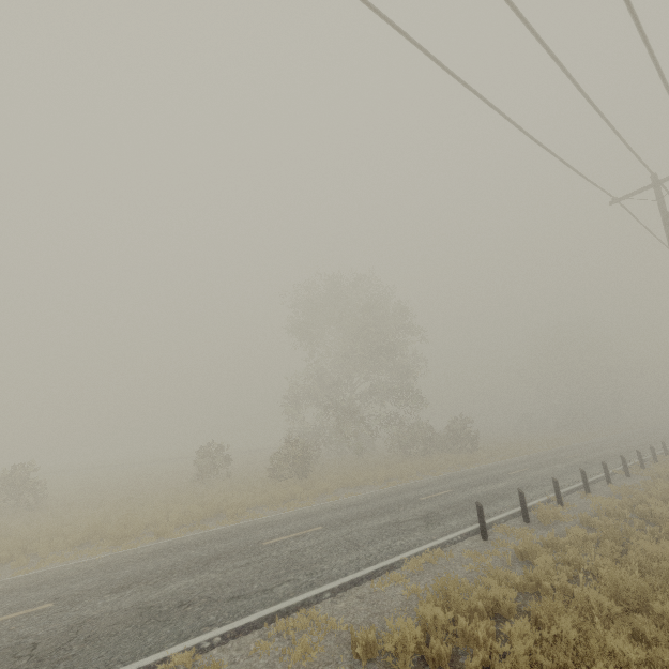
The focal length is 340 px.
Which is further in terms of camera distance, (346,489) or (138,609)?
(346,489)

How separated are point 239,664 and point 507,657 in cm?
433

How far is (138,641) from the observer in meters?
6.34

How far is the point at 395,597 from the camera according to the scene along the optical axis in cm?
759

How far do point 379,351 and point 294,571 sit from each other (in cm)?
2073

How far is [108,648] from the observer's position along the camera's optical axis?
6.20 meters

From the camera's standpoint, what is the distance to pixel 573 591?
23.9 feet

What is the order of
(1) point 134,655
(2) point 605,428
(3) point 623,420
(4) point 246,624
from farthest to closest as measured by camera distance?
(3) point 623,420 > (2) point 605,428 > (4) point 246,624 > (1) point 134,655

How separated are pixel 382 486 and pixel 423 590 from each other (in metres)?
12.9

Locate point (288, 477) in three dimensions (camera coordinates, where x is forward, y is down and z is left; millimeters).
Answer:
(24075, 10092, 3228)

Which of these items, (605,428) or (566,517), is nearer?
(566,517)

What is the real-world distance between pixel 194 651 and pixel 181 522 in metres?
10.2

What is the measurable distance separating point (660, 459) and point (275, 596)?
25184 mm

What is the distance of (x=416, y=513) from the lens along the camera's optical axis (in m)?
13.0

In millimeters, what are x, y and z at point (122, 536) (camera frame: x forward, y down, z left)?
(13318, 7864, 8219)

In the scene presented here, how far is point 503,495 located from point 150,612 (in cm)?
1363

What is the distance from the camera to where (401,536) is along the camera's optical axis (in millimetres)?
10747

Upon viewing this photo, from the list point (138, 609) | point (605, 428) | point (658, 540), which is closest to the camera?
point (138, 609)

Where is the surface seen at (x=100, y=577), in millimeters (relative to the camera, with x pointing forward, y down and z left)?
(9242, 6547, 6304)

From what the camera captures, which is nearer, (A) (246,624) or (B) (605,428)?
(A) (246,624)

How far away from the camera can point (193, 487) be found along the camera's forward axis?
2300 cm

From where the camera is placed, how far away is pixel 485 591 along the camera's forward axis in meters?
6.70

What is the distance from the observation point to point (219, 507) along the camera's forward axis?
16983 millimetres
